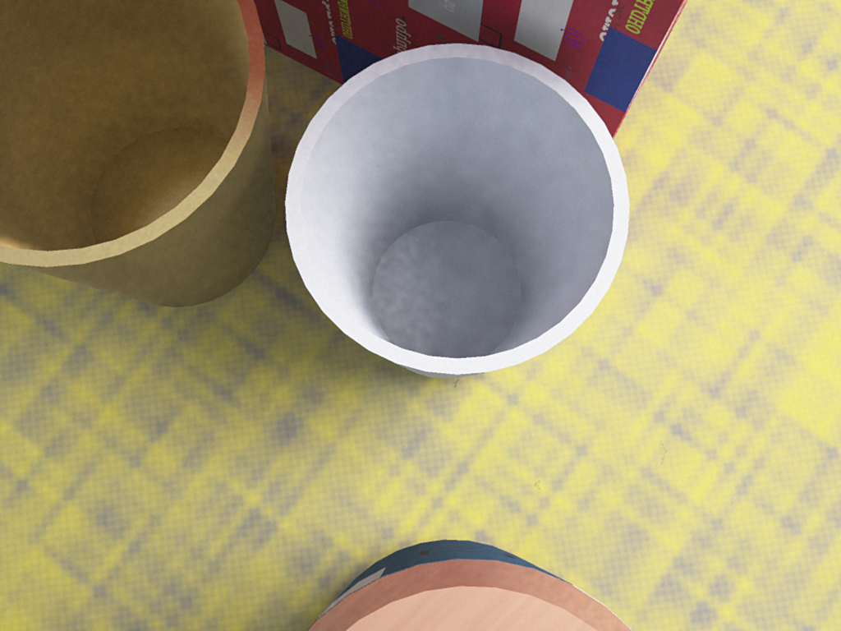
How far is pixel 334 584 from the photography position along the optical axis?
26.7 centimetres

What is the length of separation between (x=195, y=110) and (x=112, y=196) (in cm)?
3.5

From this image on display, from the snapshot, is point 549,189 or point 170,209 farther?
point 170,209

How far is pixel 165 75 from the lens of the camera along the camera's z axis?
0.260 metres

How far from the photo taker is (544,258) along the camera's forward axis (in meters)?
0.252

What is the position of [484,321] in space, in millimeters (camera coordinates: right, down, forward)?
(18, 2, 276)

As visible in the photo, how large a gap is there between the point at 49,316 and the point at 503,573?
0.172m

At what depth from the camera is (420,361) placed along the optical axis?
19.1 cm

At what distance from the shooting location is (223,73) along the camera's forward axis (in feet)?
0.801

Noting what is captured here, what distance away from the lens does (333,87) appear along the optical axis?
0.965ft

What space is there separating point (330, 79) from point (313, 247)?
0.353ft

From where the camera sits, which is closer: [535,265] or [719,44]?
[535,265]

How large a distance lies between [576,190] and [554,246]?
2.6 cm

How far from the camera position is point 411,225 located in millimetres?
279

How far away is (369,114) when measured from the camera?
212mm

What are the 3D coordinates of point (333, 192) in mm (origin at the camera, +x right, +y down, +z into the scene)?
(-19, -27, 220)

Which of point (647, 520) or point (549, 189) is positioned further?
point (647, 520)
